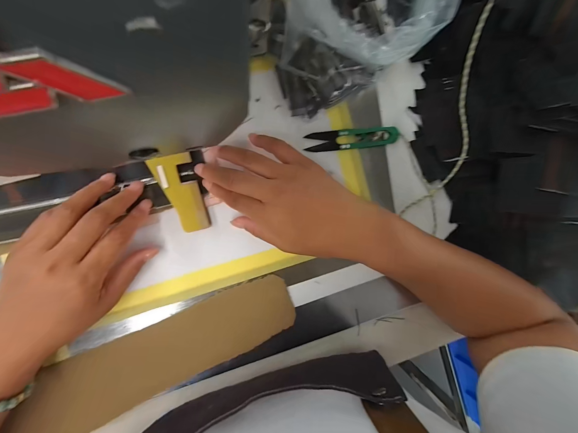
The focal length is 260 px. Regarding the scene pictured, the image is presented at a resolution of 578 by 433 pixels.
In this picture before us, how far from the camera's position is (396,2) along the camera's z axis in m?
0.286

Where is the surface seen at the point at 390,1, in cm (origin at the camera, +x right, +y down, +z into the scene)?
(11.3, -24.0, 28.8)

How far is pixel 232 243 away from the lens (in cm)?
28.5

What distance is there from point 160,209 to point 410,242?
243 millimetres

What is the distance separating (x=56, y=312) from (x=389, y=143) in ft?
1.131

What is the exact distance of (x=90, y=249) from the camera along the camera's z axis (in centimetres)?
20.7

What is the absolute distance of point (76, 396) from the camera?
0.859 ft

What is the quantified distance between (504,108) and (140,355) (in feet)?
1.527

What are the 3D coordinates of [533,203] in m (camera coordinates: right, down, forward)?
(0.246, -0.013, 0.259)

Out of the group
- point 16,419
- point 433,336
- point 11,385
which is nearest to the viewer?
point 11,385

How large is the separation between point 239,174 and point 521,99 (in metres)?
0.285

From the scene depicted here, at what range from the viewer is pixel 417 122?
0.297 metres

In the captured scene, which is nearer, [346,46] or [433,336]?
[346,46]

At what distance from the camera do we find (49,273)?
0.614ft

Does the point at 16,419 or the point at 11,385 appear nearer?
the point at 11,385

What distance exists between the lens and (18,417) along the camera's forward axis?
0.237 m

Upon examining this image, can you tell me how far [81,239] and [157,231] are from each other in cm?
6.3

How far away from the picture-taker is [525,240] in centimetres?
28.3

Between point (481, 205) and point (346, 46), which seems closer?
point (346, 46)

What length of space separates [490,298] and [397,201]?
135 millimetres

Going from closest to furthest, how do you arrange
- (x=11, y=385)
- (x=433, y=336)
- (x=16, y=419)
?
(x=11, y=385) < (x=16, y=419) < (x=433, y=336)

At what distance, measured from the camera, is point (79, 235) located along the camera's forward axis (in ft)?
0.667

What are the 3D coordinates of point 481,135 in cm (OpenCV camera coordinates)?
(20.3, -8.6, 27.1)
